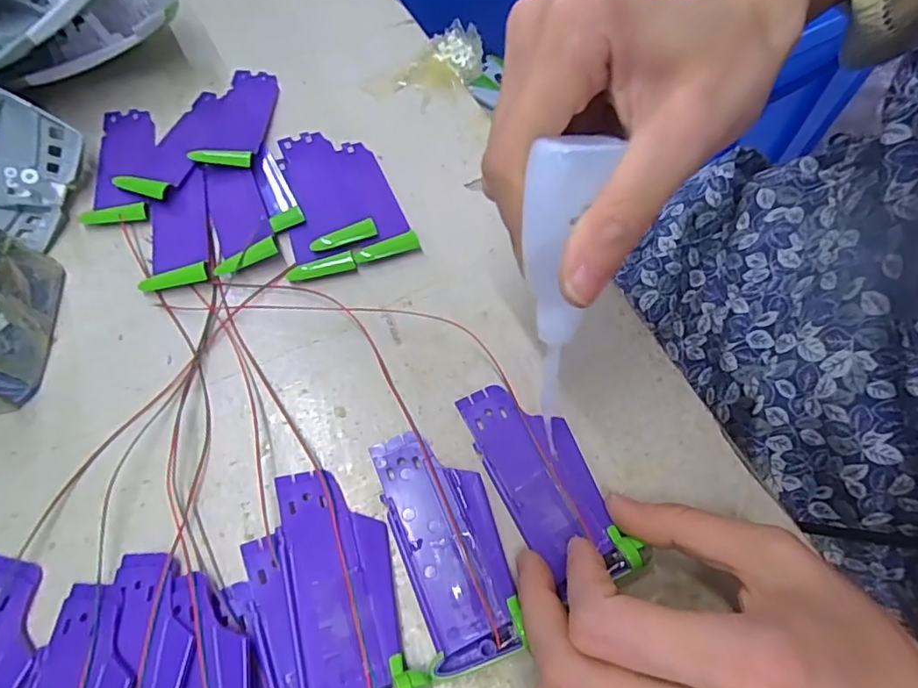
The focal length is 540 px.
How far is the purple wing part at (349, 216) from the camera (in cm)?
27.3
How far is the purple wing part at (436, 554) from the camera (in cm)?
20.6
